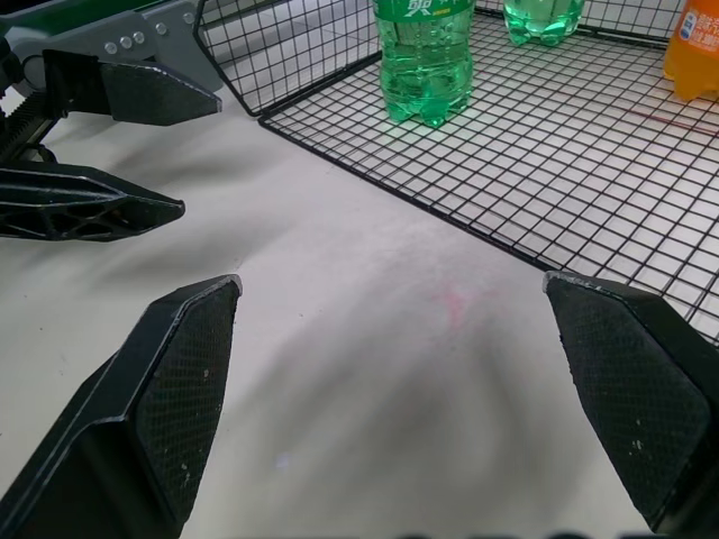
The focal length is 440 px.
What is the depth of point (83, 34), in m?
0.285
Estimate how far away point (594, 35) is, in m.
0.350
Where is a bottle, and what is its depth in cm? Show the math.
Position in the image: (425, 78)
Endpoints: (382, 63), (471, 63)
Apparent span = 471 - 382 = 89 px
True span ≈ 5.7 cm
Distance from the camera = focal length * true span / apparent span = 440 * 5.7 / 89 = 28.2 cm
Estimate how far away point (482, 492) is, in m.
0.137
